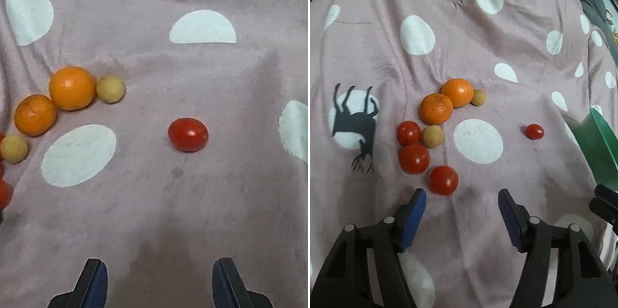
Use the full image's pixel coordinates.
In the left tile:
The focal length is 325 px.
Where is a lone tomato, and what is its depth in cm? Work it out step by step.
Location: (188, 134)
Edge pixels: (168, 135), (208, 135)
Size in pixels = 208 - 168 = 40 px
Actual size ~ 2.9 cm
Depth = focal length * actual size / size in pixels = 325 * 2.9 / 40 = 23.6 cm
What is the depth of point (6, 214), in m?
0.238
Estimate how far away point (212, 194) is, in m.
0.208
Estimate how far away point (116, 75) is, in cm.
30.0
